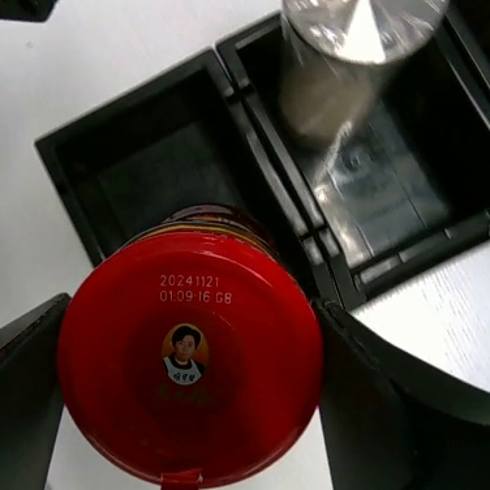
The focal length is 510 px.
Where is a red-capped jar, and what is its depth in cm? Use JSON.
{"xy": [190, 343], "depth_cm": 11.9}
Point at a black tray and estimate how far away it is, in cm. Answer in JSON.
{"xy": [439, 184], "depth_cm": 35.2}
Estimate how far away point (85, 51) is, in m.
0.384
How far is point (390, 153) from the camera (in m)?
0.358
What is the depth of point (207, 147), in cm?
36.8
